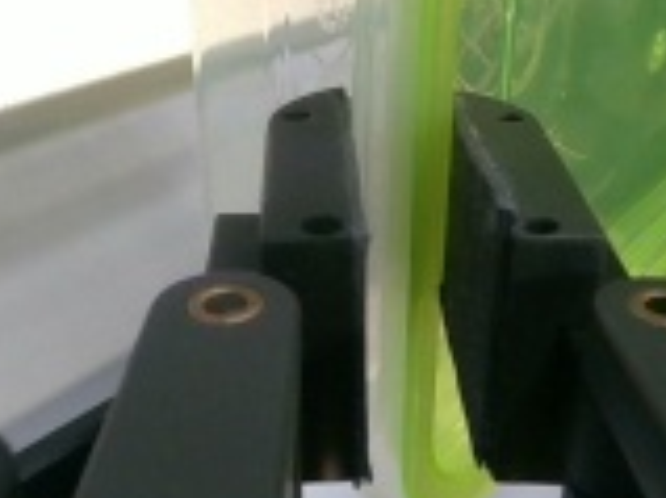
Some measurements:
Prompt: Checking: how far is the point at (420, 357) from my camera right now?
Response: Estimated at 11.0 cm.

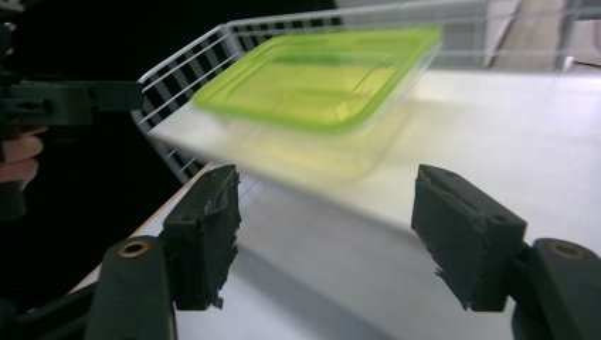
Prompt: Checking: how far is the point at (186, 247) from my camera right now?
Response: Estimated at 7.5 cm.

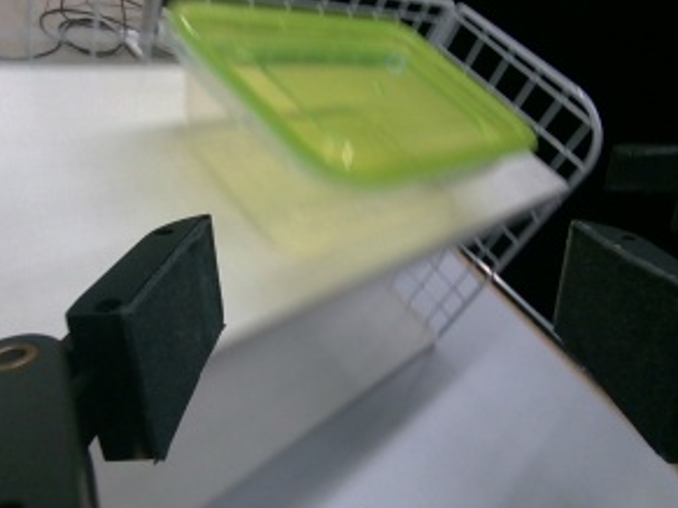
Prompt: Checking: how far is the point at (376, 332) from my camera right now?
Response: Estimated at 44.7 cm.

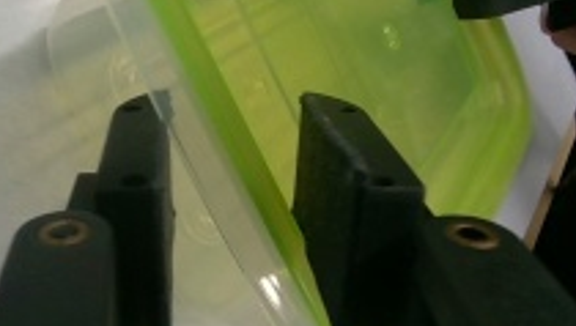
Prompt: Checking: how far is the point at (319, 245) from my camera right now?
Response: Estimated at 9.5 cm.

